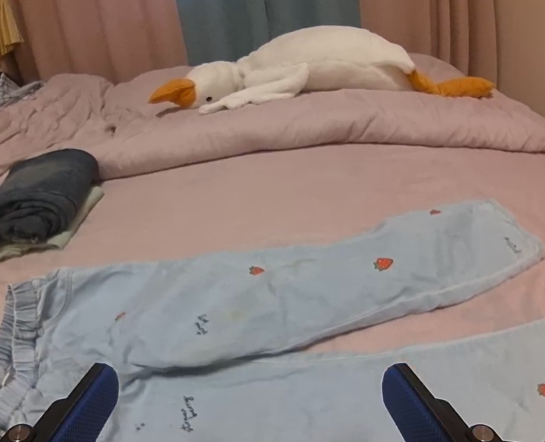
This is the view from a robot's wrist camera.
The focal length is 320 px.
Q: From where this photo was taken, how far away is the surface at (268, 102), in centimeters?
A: about 70.1 centimeters
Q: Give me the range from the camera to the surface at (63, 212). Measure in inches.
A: about 18.6 inches
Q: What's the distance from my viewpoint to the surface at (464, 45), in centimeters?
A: about 118.6 centimeters
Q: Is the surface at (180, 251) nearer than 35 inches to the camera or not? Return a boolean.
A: true
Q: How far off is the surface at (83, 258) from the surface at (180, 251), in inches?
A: about 6.9 inches
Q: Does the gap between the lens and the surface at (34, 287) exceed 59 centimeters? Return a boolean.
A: false
